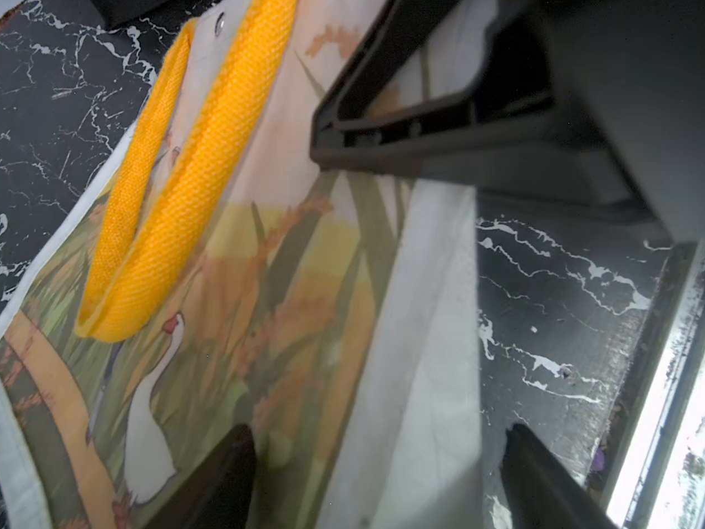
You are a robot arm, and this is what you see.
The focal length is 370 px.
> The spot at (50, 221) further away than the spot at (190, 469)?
Yes.
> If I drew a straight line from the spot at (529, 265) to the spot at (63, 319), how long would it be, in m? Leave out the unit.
0.294
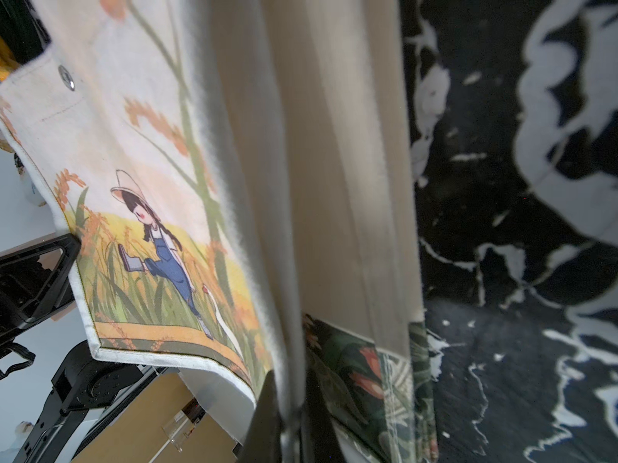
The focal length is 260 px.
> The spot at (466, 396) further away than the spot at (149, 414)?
No.
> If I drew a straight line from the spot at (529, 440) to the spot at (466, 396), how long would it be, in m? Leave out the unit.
0.023
